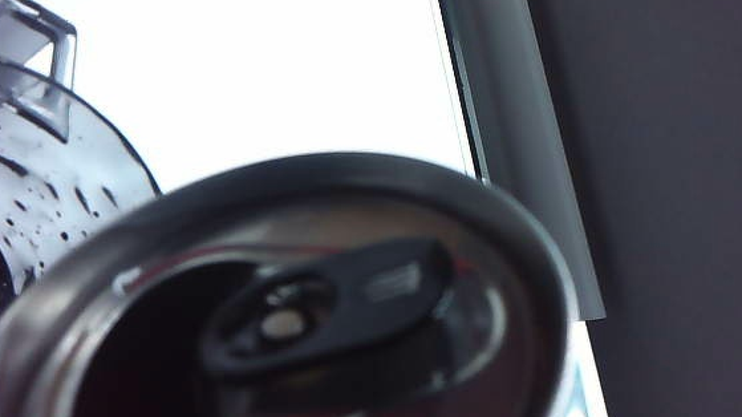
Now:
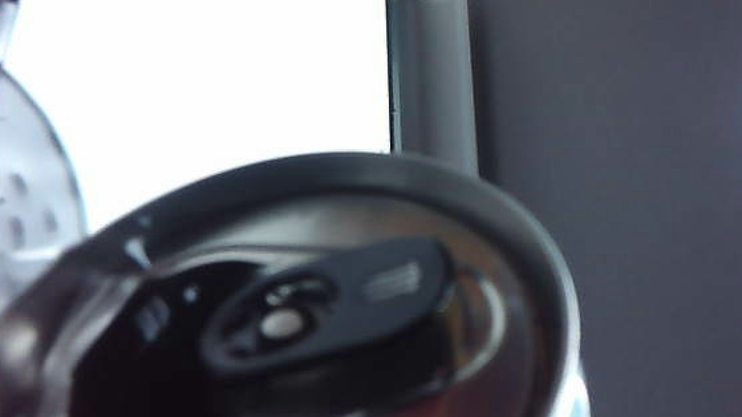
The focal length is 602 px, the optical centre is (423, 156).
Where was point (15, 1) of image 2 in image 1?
[72, 33]
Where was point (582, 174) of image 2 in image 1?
[669, 113]
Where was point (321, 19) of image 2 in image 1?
[373, 8]
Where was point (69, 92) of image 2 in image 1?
[152, 117]
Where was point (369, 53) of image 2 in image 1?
[427, 33]
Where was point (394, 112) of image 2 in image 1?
[463, 86]
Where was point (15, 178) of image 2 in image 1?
[102, 190]
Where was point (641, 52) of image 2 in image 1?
out of view
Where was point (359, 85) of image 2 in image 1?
[422, 66]
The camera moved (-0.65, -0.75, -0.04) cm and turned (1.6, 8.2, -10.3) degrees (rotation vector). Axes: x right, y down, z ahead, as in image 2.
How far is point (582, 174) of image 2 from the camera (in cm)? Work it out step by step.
Match in image 1: (669, 113)
Lens distortion: small
Corrected for the turn = (669, 113) rotated by (-1.6, -8.2, 10.3) degrees = (576, 166)
Parallax in y = 166 - 174 = -8 px, too small to triangulate
Estimated depth ≈ 56.0 cm
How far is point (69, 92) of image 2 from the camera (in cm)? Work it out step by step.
Match in image 1: (152, 117)
Lens distortion: small
Corrected for the turn = (152, 117) rotated by (-1.6, -8.2, 10.3) degrees = (53, 72)
Parallax in y = 72 - 92 = -20 px
Pixels from centre = 72 - 156 = -84 px
Depth = (focal length * move down - pixels from centre * move ahead) / parallax = (602 * (-0.75) - (-84) * (-0.04)) / (-20) = (-451.5 - 3.36) / (-20) = -454.86 / (-20) = 22.7 cm
